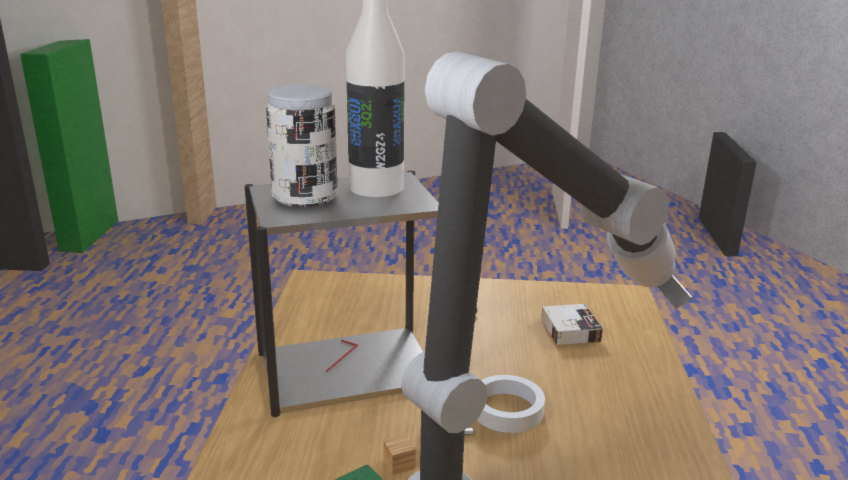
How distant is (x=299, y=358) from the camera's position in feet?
3.777

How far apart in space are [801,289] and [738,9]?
4.228ft

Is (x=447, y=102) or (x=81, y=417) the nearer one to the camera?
(x=447, y=102)

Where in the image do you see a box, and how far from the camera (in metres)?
[571,324], 1.226 metres

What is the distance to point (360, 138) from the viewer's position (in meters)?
1.005

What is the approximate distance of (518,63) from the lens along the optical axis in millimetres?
4106

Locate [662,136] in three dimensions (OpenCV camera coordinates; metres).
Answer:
(1.236, -0.536, 3.969)

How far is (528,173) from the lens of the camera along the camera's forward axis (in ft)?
13.823

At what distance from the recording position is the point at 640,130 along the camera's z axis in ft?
13.494

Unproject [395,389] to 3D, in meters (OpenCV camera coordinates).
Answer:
(-0.040, 0.212, 1.086)

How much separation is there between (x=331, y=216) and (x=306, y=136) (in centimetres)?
10.4

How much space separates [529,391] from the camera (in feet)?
3.516

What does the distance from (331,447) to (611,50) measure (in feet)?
12.068

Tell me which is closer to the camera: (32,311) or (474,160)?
(474,160)

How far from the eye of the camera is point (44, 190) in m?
3.309

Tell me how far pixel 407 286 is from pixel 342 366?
0.164 metres

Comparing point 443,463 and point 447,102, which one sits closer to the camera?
point 447,102

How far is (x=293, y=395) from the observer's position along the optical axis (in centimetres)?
106.6
